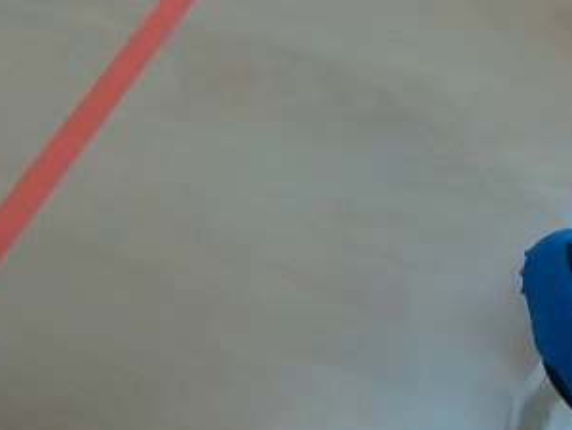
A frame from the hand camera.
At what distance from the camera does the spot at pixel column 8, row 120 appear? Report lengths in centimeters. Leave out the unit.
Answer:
41.7
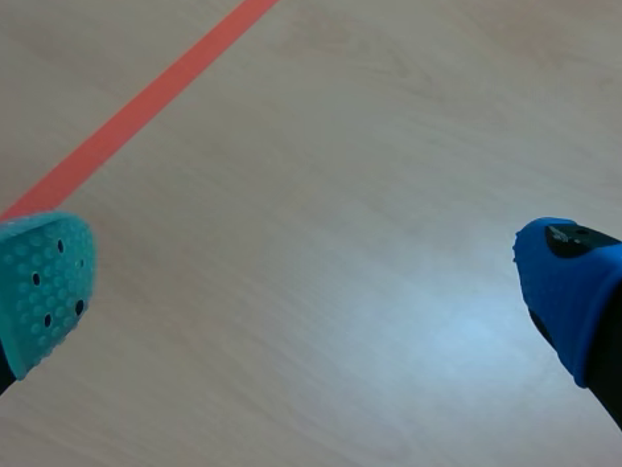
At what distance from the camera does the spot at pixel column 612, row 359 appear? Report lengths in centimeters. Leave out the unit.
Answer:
8.3
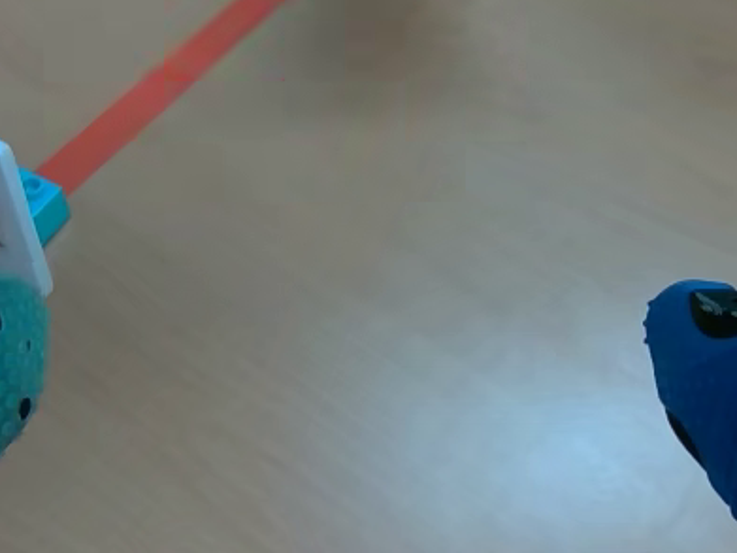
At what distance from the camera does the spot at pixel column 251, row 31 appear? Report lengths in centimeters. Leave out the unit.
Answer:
39.9
